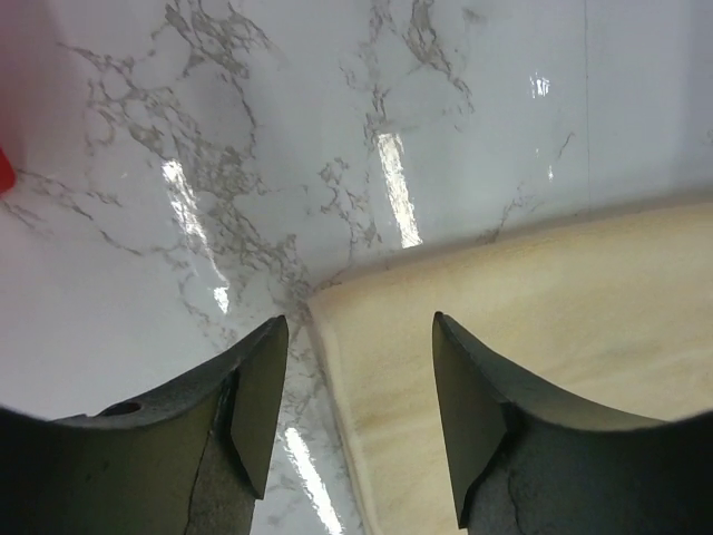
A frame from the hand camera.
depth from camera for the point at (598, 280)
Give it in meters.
The point at (598, 280) appears at a camera distance of 0.24 meters.

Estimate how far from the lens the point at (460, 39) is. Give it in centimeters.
The estimated depth of the point at (460, 39) from the camera is 17 centimeters.

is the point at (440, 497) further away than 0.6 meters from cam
no

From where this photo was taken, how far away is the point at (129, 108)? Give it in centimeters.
The z-distance from the camera to the point at (129, 108) is 16 centimeters.

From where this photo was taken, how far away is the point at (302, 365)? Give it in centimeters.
The point at (302, 365) sits 21 centimeters from the camera.

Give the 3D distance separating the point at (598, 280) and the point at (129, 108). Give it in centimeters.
The vector from the point at (598, 280) to the point at (129, 108) has a length of 24 centimeters.

